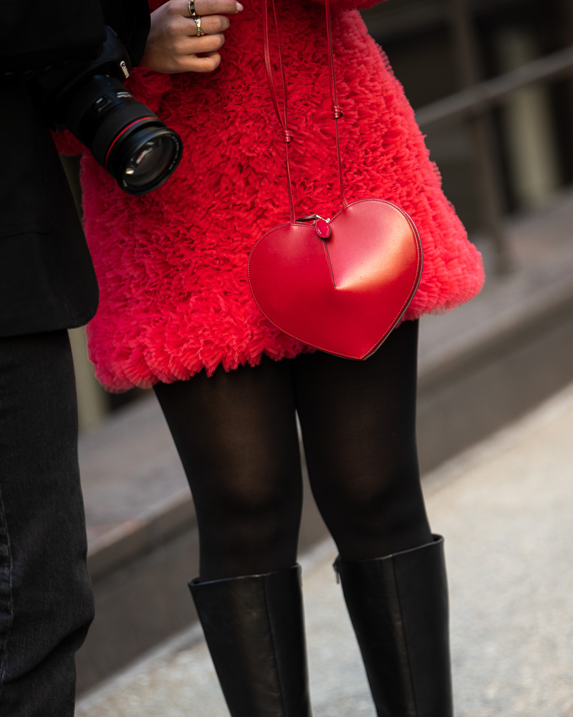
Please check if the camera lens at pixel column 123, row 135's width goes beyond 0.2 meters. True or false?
False
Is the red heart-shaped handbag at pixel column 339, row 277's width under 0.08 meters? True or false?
False
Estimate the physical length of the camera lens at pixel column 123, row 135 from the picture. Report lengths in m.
0.14
